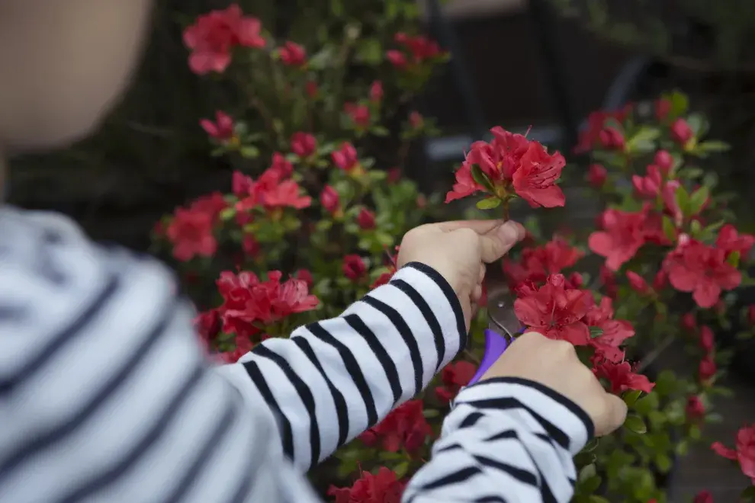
Which is closer to the camera if you compare the spot at pixel (448,382) and the red azalea flower seen at (513,169)? the red azalea flower seen at (513,169)
How far from the camera would you say the spot at pixel (495,411) is? 60.3 cm
I'm trying to tell which is farther from the camera, the spot at pixel (166,424) or the spot at pixel (563,361). the spot at pixel (563,361)
I'd like to know the distance between the spot at pixel (166,424) and the red azalea flower seen at (513,169). 27.3 cm
